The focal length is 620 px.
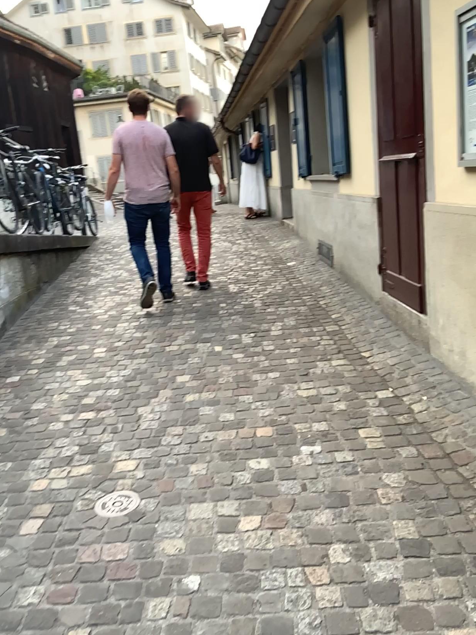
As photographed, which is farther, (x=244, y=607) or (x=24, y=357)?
(x=24, y=357)

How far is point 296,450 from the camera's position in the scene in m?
2.92

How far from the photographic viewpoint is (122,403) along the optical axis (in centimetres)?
360

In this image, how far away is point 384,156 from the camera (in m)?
4.10

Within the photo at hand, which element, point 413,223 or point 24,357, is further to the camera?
point 24,357

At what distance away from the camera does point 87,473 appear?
2.89 metres

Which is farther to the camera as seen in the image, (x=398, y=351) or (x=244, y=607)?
(x=398, y=351)

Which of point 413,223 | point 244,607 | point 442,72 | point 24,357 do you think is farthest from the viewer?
point 24,357

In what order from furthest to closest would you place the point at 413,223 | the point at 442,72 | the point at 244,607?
the point at 413,223 → the point at 442,72 → the point at 244,607

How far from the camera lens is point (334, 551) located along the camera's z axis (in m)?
2.21

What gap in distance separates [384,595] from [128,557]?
912mm

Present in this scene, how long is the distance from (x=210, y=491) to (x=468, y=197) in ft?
5.98

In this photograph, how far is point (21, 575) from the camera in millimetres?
2254

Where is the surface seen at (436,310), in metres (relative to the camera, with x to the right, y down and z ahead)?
(1.15, -0.04, 3.57)

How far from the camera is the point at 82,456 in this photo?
3.05 metres

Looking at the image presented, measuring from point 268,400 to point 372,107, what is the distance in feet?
7.86

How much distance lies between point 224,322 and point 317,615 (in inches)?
124

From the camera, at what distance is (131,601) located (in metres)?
2.07

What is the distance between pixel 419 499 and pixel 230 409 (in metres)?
1.24

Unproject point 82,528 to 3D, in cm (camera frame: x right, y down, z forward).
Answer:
(-61, 83, 248)

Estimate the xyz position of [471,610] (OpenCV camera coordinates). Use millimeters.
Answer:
(715, 895, 1904)

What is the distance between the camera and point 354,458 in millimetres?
2797

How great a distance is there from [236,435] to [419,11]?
2.48 meters
